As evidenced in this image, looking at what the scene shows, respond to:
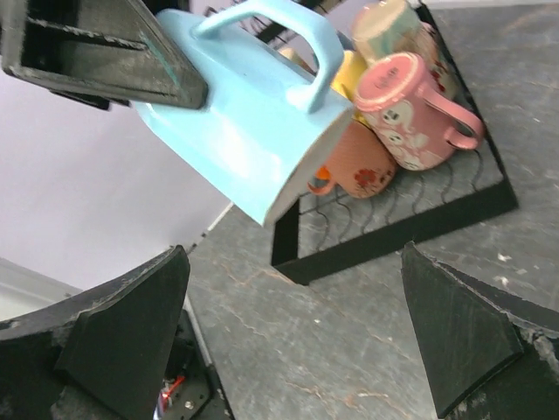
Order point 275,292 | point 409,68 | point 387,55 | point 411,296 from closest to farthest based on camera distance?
point 411,296 → point 409,68 → point 387,55 → point 275,292

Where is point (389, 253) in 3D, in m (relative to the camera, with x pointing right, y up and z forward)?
(0.127, -0.050, 0.431)

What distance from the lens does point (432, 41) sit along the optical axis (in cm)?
45.0

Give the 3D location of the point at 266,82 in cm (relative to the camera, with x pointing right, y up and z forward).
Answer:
(-0.6, 5.9, 17.7)

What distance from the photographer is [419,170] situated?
48.5cm

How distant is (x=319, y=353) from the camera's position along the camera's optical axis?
0.447m

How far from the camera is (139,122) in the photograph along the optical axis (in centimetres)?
72.6

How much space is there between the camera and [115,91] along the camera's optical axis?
17.5cm

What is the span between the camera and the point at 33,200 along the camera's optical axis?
2.322 ft

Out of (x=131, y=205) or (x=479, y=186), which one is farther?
(x=131, y=205)

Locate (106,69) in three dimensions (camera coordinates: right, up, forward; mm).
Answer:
(-80, 65, 179)

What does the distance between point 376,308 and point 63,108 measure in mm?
610

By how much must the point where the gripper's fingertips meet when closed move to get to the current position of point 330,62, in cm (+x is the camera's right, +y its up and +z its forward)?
(1.5, 7.7, 0.3)

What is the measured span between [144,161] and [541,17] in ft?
2.301

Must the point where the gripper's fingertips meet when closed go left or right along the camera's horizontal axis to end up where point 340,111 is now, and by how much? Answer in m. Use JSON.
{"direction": "right", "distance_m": 0.024}

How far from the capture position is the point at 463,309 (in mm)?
91

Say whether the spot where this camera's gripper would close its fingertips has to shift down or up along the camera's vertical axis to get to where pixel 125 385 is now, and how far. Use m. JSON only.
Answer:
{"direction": "down", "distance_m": 0.027}

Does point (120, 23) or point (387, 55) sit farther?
point (387, 55)

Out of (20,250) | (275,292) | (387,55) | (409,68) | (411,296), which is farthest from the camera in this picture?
(20,250)

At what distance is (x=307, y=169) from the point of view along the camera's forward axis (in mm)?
187

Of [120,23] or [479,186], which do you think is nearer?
[120,23]

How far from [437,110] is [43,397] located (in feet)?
1.390

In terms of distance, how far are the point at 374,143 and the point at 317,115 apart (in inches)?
12.25

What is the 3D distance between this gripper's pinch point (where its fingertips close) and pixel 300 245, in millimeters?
399

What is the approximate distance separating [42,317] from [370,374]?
37.3 centimetres

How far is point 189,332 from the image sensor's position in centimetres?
62.5

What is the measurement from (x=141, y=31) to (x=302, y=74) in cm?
7.7
